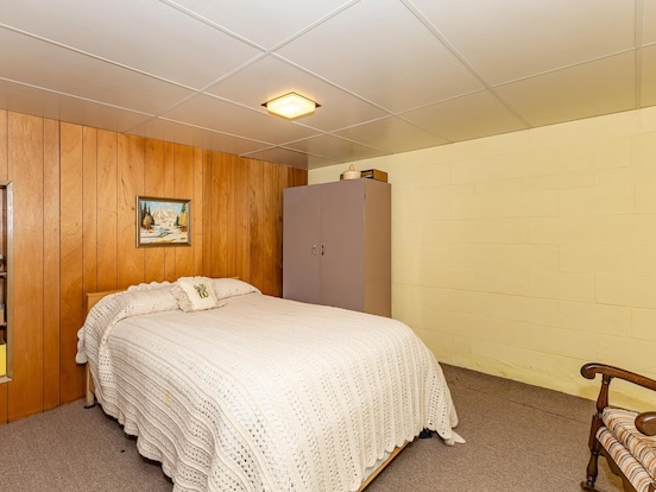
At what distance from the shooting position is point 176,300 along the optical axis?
9.54 feet

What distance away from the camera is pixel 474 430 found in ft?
8.18

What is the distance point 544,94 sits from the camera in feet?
7.84

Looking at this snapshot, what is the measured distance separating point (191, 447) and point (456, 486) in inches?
56.2

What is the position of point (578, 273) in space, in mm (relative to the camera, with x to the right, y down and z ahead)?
(2114, 233, 2946)

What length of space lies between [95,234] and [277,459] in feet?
8.71

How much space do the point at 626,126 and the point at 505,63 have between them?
1.50 metres

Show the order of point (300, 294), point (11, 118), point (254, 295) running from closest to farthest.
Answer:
point (11, 118), point (254, 295), point (300, 294)

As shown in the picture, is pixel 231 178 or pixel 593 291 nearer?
pixel 593 291

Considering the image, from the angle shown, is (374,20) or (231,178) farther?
(231,178)

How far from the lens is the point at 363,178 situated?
371 cm

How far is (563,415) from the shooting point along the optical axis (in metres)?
2.68

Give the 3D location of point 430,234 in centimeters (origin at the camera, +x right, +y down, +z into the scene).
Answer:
(113, -13, 383)

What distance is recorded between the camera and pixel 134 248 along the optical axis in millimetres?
3314

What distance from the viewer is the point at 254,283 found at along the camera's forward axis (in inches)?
172

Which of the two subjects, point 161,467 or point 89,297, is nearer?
point 161,467

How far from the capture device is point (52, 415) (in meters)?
2.76

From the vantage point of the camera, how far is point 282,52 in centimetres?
182

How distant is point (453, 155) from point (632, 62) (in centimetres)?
172

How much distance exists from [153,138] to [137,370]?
225cm

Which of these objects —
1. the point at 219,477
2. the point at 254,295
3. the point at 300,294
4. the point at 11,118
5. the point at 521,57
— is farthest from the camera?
the point at 300,294

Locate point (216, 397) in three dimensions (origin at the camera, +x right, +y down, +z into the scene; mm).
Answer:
(-489, 666, 1560)

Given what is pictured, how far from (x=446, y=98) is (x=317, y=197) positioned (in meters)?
1.94
